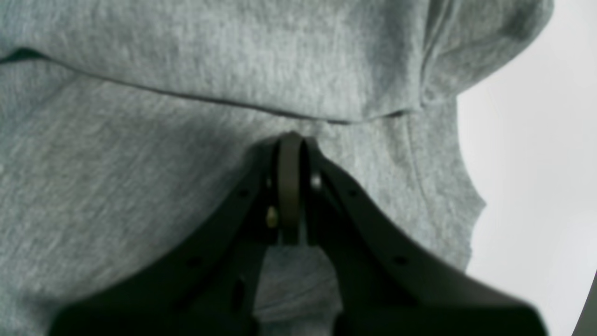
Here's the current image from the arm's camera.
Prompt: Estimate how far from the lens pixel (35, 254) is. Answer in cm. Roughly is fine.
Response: I'd estimate 9 centimetres.

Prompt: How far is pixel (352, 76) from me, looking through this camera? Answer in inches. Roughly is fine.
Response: About 4 inches from the camera.

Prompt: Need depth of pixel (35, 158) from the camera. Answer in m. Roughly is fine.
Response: 0.09 metres, roughly.

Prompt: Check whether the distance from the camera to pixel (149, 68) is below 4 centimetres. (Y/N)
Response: N

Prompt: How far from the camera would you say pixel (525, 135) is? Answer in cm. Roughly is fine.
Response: Maybe 15 centimetres.

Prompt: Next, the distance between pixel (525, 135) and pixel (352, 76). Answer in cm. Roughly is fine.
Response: It comes to 11 centimetres.

